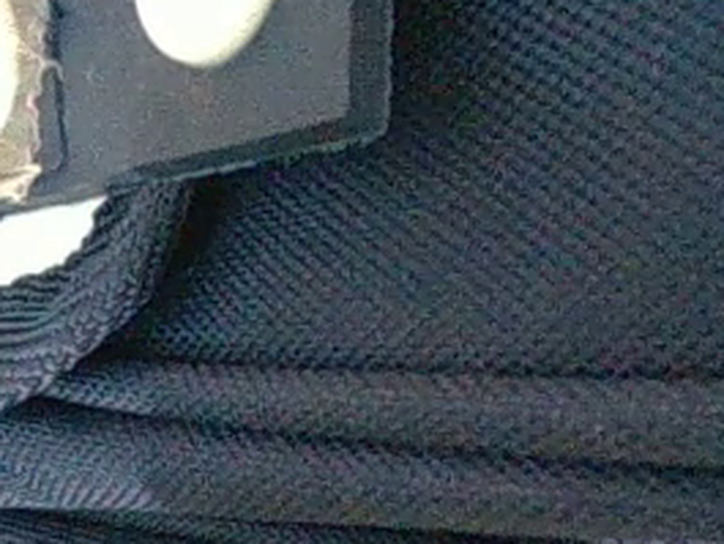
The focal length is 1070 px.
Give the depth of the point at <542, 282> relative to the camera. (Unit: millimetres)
71 millimetres
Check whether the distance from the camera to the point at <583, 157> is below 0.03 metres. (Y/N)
N
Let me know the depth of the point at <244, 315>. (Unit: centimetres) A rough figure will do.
8 centimetres
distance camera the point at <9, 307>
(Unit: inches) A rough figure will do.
4 inches
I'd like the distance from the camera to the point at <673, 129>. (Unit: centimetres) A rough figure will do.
7 centimetres
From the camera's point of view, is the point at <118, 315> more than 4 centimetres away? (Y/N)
Y
